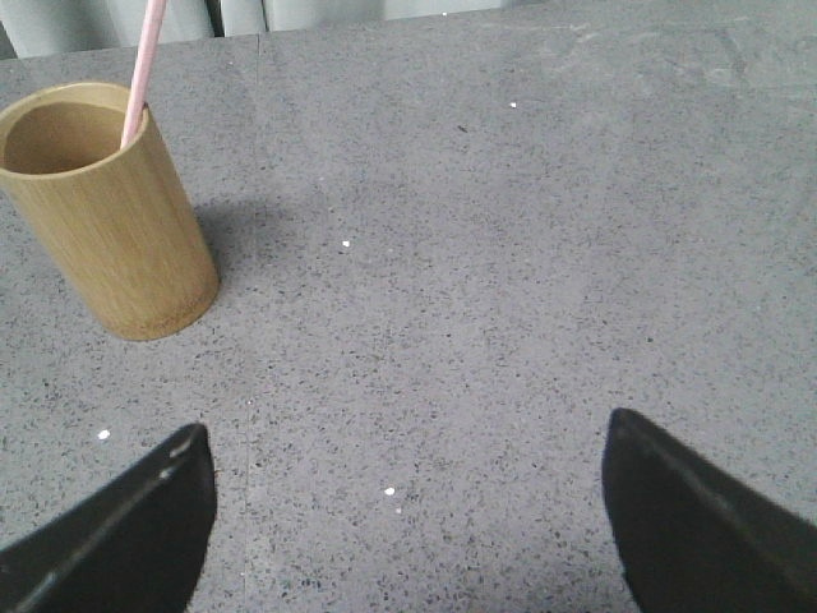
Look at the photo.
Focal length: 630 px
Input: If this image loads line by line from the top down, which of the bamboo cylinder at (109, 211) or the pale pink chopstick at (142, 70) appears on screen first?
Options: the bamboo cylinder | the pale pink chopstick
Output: the pale pink chopstick
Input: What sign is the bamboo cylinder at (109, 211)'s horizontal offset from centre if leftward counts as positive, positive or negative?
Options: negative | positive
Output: positive
